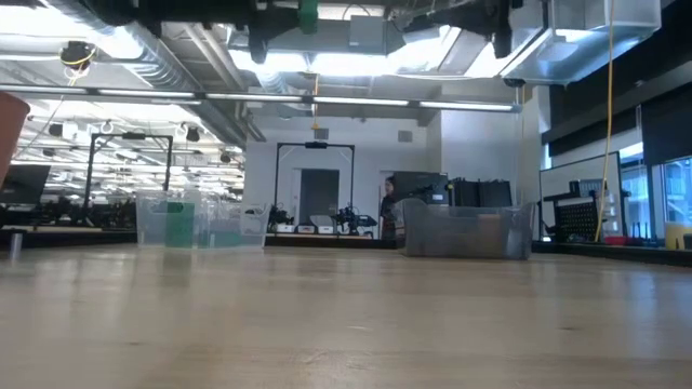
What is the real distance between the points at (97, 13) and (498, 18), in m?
0.50
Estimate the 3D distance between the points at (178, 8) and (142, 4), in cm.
4.2
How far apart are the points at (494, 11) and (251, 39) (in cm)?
32.1
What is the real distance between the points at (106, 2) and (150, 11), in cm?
4.5
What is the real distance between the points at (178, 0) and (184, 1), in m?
0.006
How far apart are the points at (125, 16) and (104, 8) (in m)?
0.03
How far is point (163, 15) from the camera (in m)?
0.44
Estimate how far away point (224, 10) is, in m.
0.44
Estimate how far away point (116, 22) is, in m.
0.45
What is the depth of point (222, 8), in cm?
43.4
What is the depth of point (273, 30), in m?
0.47
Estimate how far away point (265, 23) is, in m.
0.47
